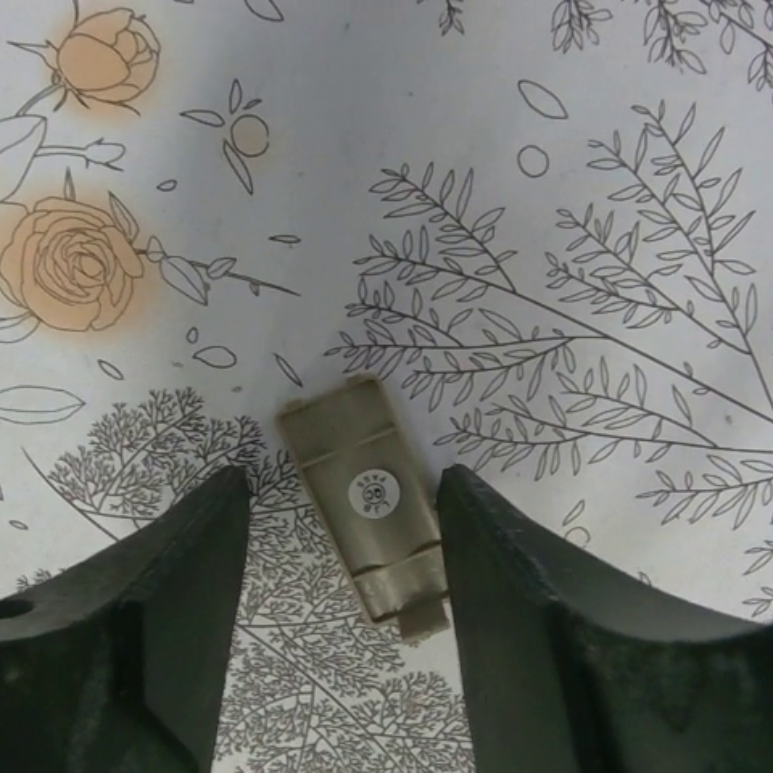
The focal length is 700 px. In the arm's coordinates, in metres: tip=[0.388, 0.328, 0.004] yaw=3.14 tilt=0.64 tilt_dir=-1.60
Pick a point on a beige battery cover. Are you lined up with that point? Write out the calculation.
Beige battery cover: at (342, 434)
Spot straight below the gripper: (342, 476)
Gap right in the image ≈ 0.000 m
Gap up in the image ≈ 0.010 m
Image right, in the arm's axes = (cos(yaw), sin(yaw)) = (cos(3.14), sin(3.14)) = (-1.000, 0.002)
Image up, in the arm's axes = (-sin(yaw), cos(yaw)) = (-0.002, -1.000)
Move = gap right · image right + gap up · image up = 0.000 · (-1.000, 0.002) + 0.010 · (-0.002, -1.000) = (0.000, -0.010) m
New position = tip + move = (0.388, 0.328) + (0.000, -0.010) = (0.388, 0.318) m
Distance to move = √(0.000² + (-0.010)²) = 0.010 m
Lined up (within 0.02 m)? 0.010 < 0.02, so yes
